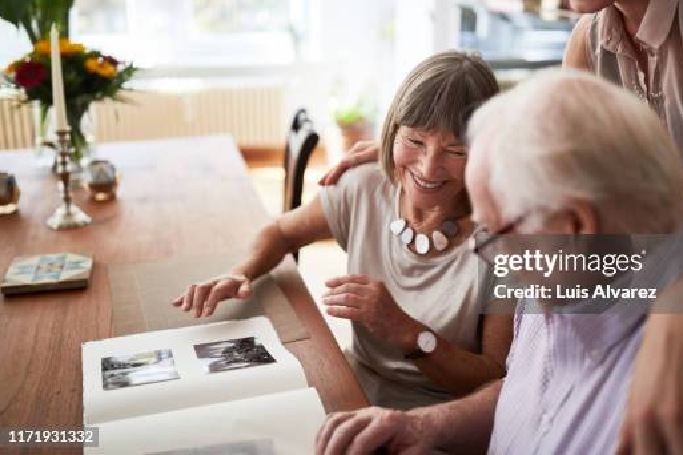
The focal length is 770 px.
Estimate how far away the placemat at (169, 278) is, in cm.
146.6
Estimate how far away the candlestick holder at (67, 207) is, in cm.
191.8
